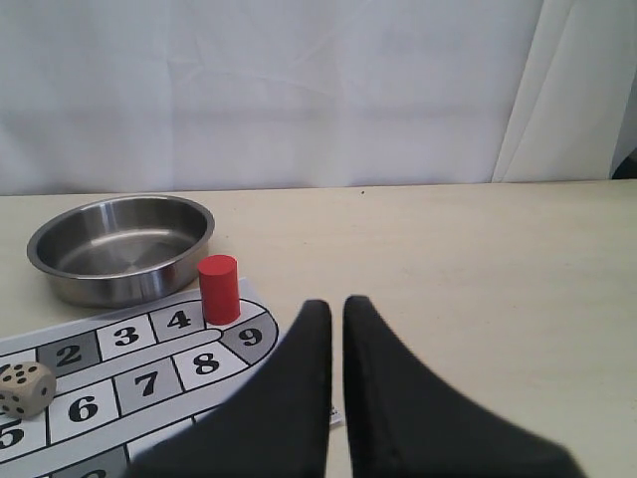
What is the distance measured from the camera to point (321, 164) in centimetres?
72.5

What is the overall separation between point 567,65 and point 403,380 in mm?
712

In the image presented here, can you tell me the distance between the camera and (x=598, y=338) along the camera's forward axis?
43.7cm

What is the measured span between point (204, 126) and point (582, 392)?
540 mm

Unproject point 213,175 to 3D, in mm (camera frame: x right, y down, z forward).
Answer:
(-153, -64, 721)

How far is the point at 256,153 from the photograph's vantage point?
27.92 inches

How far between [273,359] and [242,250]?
0.487 metres

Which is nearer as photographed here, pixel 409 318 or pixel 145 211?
pixel 409 318

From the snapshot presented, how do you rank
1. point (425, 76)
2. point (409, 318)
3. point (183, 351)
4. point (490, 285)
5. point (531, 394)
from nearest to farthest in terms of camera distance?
point (531, 394), point (183, 351), point (409, 318), point (490, 285), point (425, 76)

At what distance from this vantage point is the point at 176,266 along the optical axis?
1.527ft

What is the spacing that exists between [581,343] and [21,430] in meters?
0.447

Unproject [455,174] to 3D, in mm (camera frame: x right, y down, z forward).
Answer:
(209, -68, 747)

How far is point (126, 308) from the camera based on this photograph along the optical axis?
0.468 meters

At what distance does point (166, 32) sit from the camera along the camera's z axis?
2.042 ft

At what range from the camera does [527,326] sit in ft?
1.481

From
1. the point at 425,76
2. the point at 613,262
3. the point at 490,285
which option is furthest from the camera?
the point at 425,76

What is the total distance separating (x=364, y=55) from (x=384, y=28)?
1.61 inches

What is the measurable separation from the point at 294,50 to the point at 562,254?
16.31 inches

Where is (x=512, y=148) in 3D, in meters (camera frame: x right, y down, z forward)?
(0.285, -0.104, 0.725)

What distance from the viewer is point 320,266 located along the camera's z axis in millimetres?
537

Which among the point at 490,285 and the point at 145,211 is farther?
the point at 145,211

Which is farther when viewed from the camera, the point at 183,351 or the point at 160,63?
the point at 160,63

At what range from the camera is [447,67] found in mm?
669
